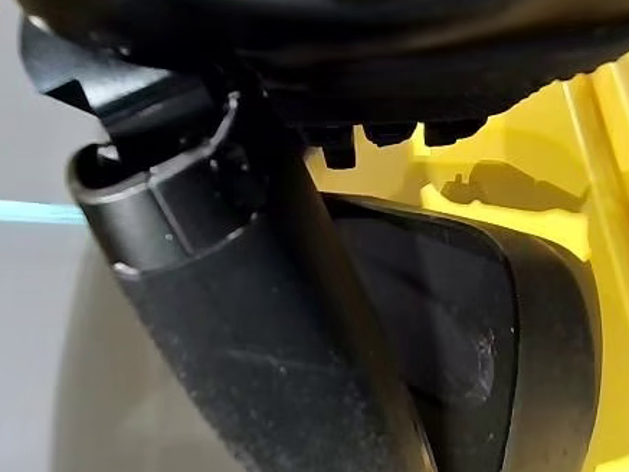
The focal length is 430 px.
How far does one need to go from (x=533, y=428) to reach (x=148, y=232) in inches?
4.33

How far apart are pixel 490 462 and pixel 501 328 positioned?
3.4cm

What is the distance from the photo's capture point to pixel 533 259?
0.395ft

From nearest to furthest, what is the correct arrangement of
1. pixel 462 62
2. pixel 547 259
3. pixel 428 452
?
pixel 462 62
pixel 428 452
pixel 547 259

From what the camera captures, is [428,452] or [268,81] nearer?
[268,81]

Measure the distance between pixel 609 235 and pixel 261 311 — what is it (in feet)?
0.428

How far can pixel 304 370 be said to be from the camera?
0.217 ft

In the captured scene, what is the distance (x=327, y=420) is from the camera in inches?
2.75

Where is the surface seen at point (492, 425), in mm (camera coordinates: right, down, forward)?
(46, 49, 109)

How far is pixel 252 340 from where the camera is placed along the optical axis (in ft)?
0.207

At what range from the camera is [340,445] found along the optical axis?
2.83 inches

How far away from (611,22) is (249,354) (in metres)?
0.065

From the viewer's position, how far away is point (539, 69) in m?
0.057

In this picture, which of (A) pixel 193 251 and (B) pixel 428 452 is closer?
(A) pixel 193 251

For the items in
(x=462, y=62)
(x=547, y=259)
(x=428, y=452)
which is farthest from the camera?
(x=547, y=259)

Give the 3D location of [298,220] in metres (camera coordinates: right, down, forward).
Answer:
(-0.002, -0.002, 0.062)

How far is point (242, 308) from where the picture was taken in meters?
0.061

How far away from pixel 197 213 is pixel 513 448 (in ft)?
0.335

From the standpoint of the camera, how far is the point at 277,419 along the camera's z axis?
6.9cm

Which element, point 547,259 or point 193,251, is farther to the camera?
point 547,259

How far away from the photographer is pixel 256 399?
0.067m

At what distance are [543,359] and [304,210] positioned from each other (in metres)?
0.090

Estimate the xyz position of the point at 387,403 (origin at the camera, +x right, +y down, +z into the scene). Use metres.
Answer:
(0.013, 0.029, 0.074)
